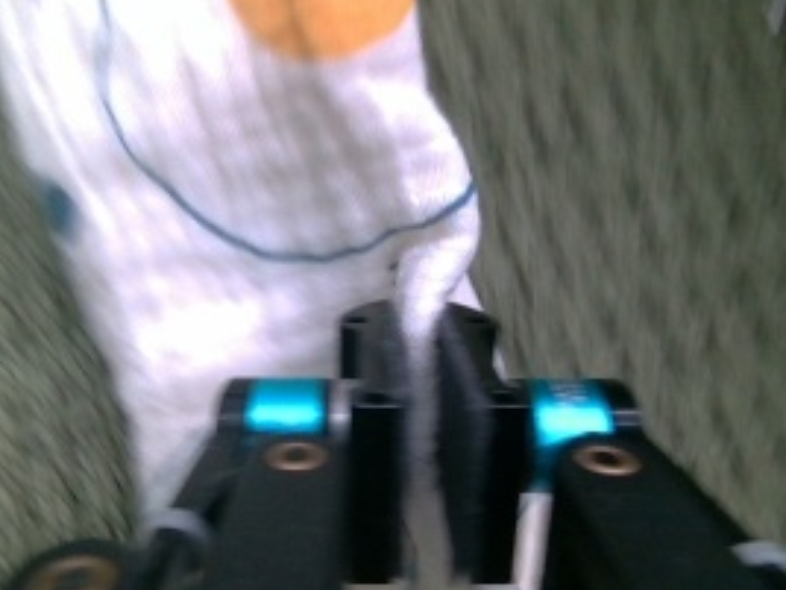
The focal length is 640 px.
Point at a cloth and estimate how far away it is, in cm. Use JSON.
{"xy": [239, 148], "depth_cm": 11.7}
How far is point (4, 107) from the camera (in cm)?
13.4
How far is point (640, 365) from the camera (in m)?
0.133
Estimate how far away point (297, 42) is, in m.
0.114
